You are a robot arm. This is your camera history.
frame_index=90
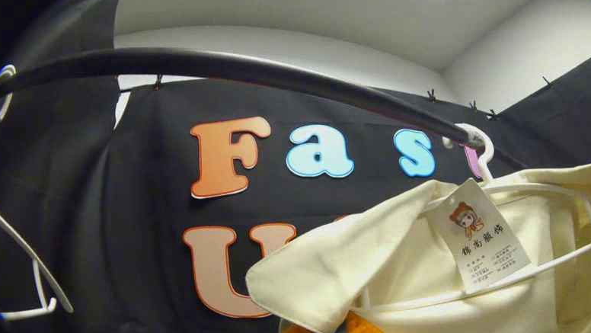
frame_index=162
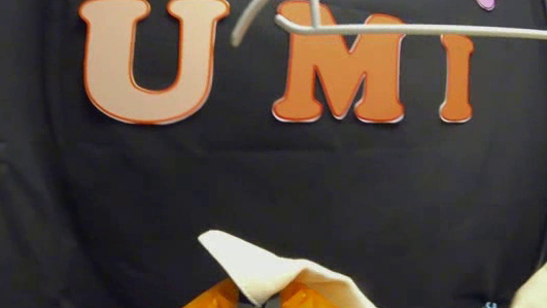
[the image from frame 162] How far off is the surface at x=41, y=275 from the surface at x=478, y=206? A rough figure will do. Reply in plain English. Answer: Estimated: 1.34 m.
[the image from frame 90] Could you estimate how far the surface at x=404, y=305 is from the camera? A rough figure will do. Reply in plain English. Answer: 0.15 m, roughly.
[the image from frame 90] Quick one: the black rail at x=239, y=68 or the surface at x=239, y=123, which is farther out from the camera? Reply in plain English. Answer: The surface at x=239, y=123 is more distant.
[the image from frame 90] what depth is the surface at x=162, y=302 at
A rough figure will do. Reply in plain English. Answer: The surface at x=162, y=302 sits about 0.56 m away.
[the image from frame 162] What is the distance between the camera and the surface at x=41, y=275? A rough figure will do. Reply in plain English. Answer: Estimated at 0.63 m.
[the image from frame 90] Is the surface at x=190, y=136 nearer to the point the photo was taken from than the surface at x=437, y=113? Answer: yes
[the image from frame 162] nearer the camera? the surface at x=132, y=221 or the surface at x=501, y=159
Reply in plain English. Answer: It's the surface at x=132, y=221.
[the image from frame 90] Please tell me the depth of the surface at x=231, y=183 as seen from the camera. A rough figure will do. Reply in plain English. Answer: About 0.72 m.
